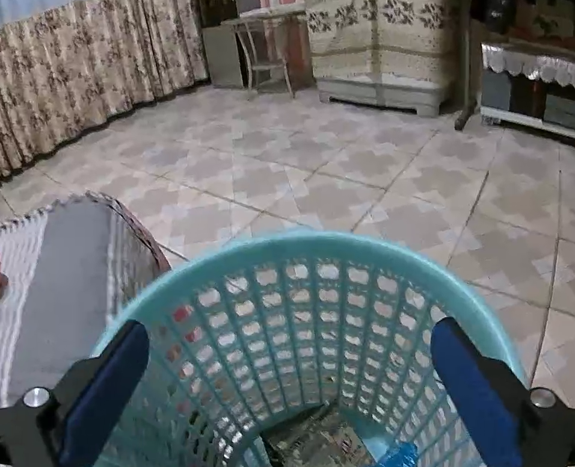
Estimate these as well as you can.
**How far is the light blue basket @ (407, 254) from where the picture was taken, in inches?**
about 9.3 in

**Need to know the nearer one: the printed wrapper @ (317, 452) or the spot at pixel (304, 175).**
the printed wrapper @ (317, 452)

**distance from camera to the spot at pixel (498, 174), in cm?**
about 122.9 cm

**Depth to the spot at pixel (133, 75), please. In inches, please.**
about 94.3 in

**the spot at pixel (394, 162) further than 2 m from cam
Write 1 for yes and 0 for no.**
0

